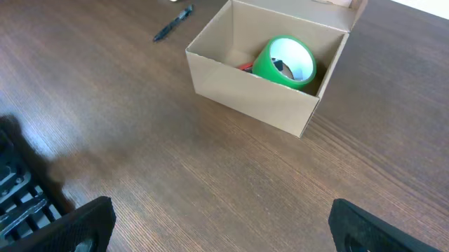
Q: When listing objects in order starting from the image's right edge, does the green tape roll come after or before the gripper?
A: before
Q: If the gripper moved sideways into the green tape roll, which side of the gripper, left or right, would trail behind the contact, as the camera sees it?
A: left
